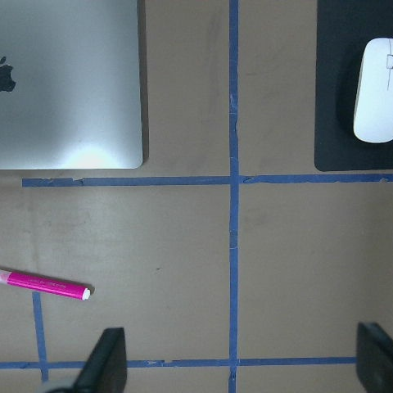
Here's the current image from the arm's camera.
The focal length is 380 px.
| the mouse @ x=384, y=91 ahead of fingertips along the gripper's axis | 10.6 in |
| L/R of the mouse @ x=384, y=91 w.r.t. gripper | Right |
